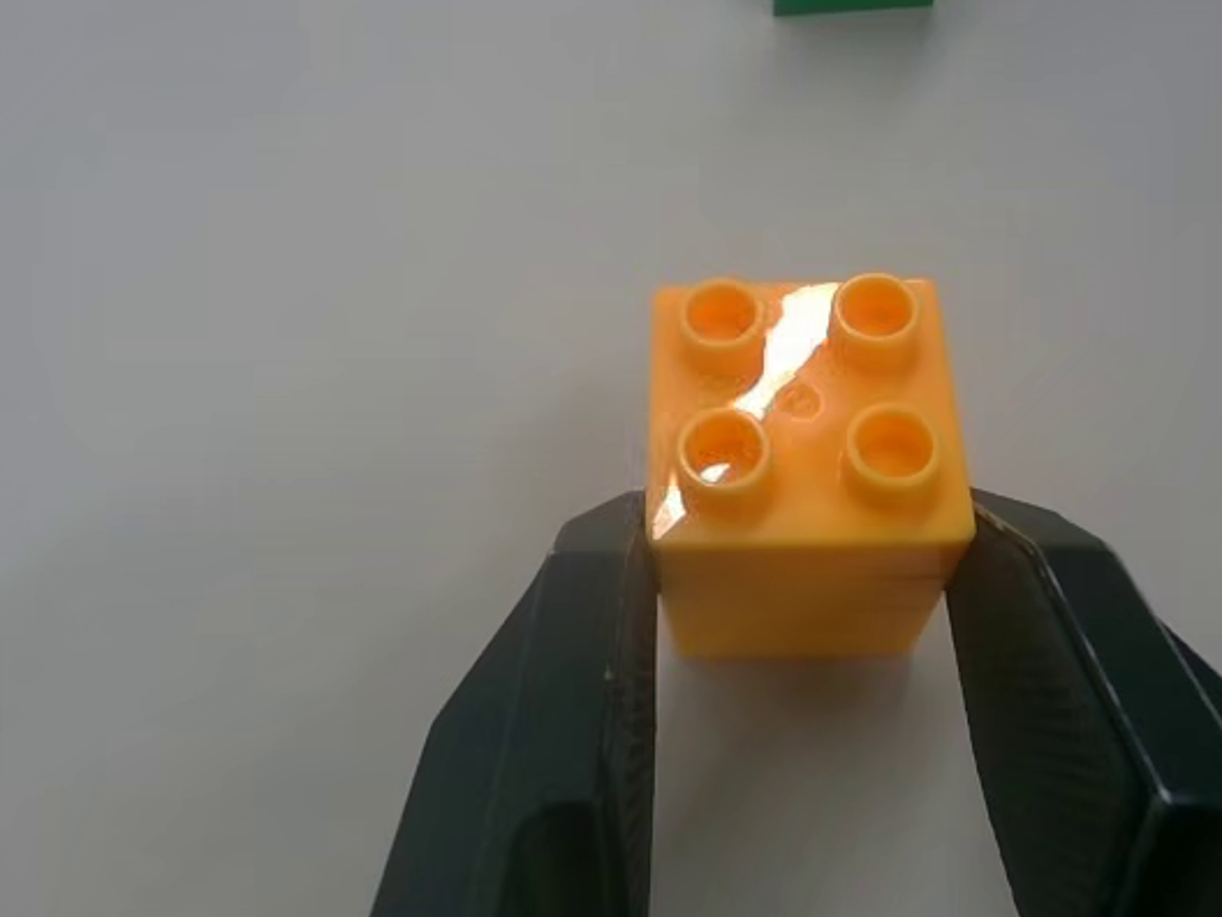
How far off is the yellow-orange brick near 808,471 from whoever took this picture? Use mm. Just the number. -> 88
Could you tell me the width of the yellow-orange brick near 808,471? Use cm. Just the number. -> 3.1
